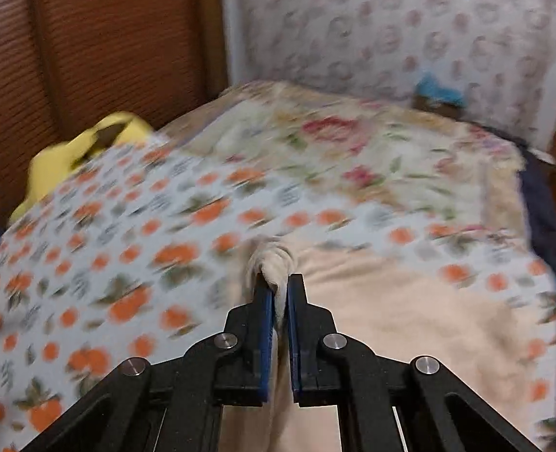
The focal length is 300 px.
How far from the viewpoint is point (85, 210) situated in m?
0.341

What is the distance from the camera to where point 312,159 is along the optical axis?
0.884 meters

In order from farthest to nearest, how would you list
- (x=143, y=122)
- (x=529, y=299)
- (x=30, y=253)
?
(x=143, y=122)
(x=30, y=253)
(x=529, y=299)

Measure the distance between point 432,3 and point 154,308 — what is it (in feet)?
6.513

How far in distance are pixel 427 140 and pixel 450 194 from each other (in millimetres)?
332

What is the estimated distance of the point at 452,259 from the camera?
25.5cm

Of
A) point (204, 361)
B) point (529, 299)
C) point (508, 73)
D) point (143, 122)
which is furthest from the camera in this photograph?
point (508, 73)

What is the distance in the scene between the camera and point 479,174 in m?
0.833

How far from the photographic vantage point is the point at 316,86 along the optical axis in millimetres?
1939

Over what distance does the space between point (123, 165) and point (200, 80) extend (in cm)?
102.8

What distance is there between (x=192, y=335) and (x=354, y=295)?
13.3 cm

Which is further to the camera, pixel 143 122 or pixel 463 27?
pixel 463 27

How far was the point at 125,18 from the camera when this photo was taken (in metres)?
0.757

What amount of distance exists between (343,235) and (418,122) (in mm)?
1041

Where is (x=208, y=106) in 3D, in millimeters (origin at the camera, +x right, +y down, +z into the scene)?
(-289, -494, 1160)

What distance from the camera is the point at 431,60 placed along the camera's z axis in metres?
1.470

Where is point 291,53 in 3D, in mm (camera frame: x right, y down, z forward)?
(97, -1204, 1850)

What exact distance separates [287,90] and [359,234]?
3.963 ft

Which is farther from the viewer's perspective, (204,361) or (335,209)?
(335,209)

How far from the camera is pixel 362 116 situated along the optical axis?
113.3cm

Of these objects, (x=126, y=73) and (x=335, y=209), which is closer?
(x=335, y=209)

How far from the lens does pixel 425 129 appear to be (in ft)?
3.442

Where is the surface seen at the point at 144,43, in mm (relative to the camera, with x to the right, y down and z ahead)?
(-504, -672, 890)
